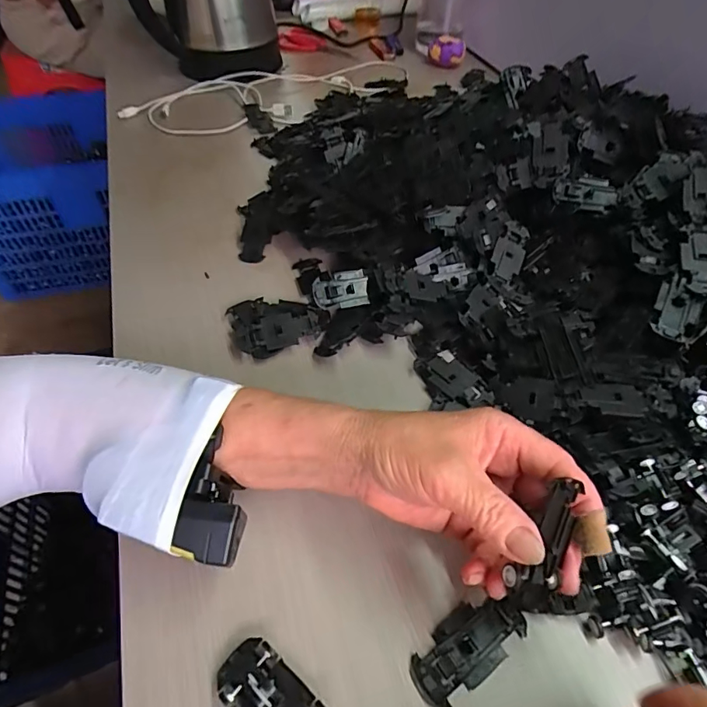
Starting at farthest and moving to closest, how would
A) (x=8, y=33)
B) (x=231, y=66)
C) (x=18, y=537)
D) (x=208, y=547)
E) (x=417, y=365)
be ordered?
(x=8, y=33), (x=18, y=537), (x=231, y=66), (x=417, y=365), (x=208, y=547)

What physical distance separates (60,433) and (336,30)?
0.872 m

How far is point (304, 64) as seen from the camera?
79.3 centimetres

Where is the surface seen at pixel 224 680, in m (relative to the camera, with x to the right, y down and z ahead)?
(-0.065, 0.164, 0.246)

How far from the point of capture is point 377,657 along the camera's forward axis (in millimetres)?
253

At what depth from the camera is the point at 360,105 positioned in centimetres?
56.8

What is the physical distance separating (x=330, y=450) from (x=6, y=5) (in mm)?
1559

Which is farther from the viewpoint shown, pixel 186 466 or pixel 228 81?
pixel 228 81

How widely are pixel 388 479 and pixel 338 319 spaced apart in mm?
184

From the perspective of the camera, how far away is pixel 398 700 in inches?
9.48

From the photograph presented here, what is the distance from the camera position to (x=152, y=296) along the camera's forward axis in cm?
45.9

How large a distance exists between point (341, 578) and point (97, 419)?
0.164 metres

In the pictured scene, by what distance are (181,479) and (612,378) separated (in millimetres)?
282

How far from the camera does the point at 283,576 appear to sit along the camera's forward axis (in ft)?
0.910

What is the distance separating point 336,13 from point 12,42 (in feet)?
3.383

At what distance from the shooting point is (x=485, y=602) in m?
0.267

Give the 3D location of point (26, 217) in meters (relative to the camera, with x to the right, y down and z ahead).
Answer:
(-0.810, -0.340, 1.193)

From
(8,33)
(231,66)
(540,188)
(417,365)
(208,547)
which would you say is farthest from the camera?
(8,33)

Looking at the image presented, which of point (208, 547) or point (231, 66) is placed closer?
point (208, 547)

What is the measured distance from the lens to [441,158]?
0.446 m

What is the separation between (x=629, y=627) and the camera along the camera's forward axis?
0.250 m

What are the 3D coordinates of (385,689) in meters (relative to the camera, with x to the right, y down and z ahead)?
(0.016, 0.169, 0.244)
